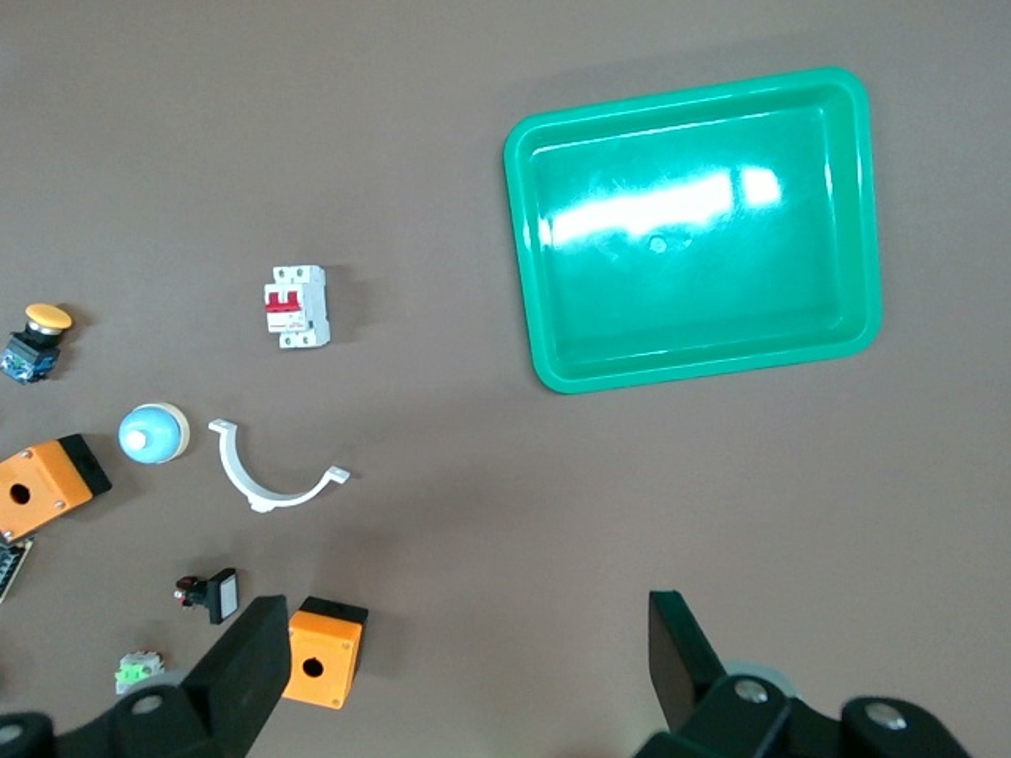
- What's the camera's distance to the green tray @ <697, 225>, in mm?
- 594 millimetres
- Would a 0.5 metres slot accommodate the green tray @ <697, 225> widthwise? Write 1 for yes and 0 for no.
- 1
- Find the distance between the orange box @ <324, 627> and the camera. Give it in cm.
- 61.8 centimetres
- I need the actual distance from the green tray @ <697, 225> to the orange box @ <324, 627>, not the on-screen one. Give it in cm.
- 54.8 centimetres
